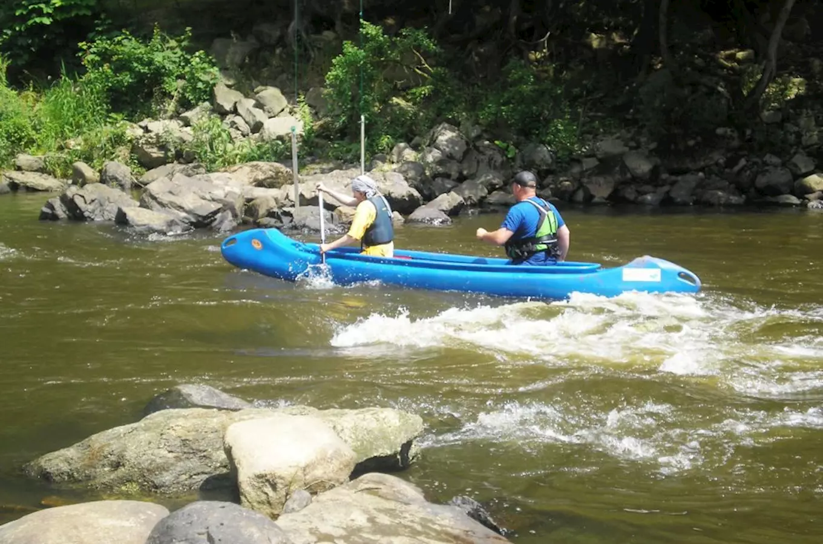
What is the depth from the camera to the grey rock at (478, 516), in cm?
361.1
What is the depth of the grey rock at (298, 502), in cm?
350.0
